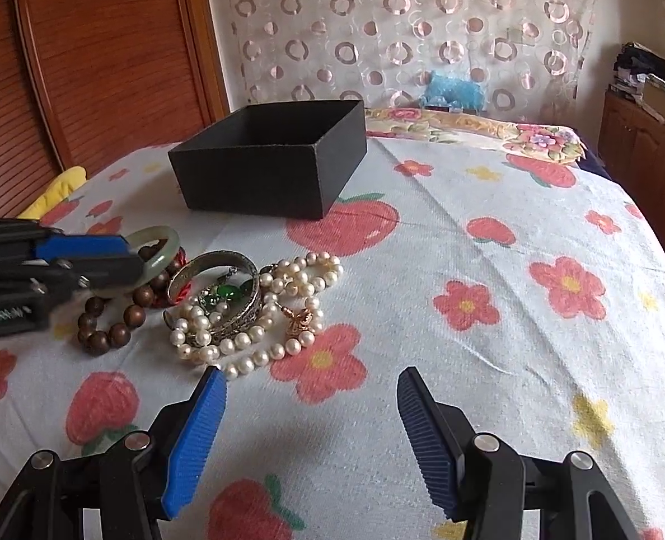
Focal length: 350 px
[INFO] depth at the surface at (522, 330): 153 mm.
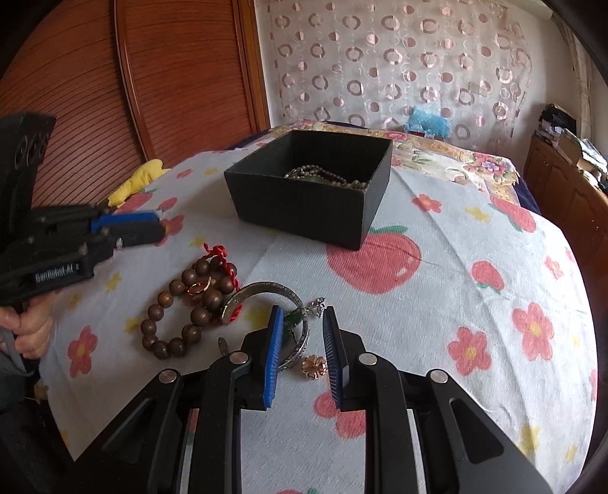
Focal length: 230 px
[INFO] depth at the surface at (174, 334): 146 mm.
